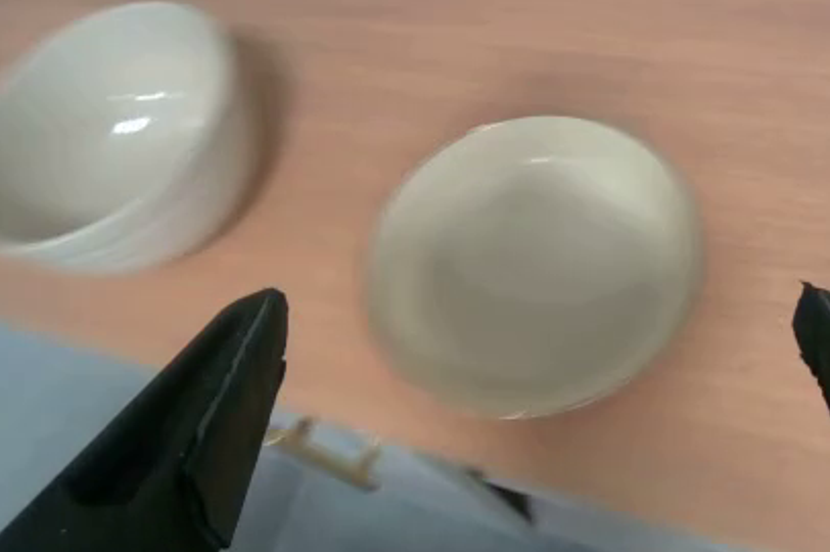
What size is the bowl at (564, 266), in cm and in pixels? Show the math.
Real size ~ 14.8 cm
Opposite edges: (369, 266), (700, 266)
Size in pixels = 700 - 369 = 331 px
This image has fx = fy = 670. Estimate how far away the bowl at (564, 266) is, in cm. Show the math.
Depth = focal length * real size / size in pixels = 670 * 14.8 / 331 = 30.0 cm
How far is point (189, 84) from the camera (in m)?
0.384
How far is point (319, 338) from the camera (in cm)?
33.6
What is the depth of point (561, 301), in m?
0.300
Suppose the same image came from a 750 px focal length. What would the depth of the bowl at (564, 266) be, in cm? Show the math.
Depth = focal length * real size / size in pixels = 750 * 14.8 / 331 = 33.5 cm
